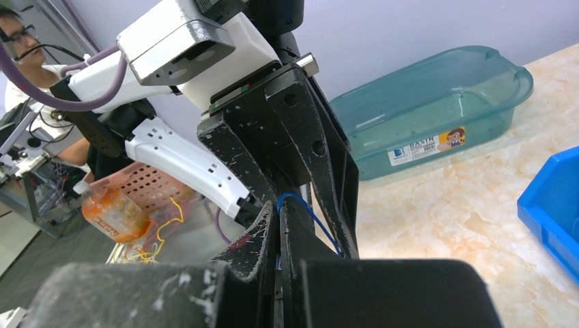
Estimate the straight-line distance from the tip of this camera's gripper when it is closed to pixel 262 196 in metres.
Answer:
0.04

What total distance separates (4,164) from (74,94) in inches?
106.33

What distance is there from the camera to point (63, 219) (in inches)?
124.06

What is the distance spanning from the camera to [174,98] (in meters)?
0.70

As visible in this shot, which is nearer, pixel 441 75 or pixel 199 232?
pixel 441 75

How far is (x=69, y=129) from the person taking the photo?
25.79 inches

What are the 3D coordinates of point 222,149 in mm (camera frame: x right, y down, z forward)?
(-40, -10, 176)

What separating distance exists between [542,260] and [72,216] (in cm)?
401.6

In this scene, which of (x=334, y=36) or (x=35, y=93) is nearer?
(x=35, y=93)

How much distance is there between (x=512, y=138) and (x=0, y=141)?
0.96m

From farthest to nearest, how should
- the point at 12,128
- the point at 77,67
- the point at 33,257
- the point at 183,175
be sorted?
the point at 33,257, the point at 12,128, the point at 183,175, the point at 77,67

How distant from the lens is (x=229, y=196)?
0.43 m

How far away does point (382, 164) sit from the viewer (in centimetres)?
52.9

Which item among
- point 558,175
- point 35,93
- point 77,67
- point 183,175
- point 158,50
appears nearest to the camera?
point 158,50

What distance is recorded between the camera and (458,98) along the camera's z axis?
619 mm

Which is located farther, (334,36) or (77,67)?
(334,36)

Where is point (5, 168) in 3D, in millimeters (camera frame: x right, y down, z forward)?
(-2238, 18, 2302)

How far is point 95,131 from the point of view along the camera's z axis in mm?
415

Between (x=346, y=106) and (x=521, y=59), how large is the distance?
391 mm

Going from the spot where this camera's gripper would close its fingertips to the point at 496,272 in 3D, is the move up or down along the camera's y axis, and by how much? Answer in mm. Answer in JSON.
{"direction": "down", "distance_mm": 111}

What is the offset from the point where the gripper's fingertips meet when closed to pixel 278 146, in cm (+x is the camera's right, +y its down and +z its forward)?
(-0.4, -3.3, 4.7)

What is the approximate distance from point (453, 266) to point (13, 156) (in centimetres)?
299.2

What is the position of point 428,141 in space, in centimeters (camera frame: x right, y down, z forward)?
(22.9, -4.0, 48.5)

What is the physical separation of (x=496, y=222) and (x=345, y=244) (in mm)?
339

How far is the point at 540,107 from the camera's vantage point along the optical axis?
50.5cm

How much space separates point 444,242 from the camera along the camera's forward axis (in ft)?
1.36

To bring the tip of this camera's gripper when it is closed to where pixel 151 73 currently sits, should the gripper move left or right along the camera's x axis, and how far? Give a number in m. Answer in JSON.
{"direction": "left", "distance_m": 0.058}
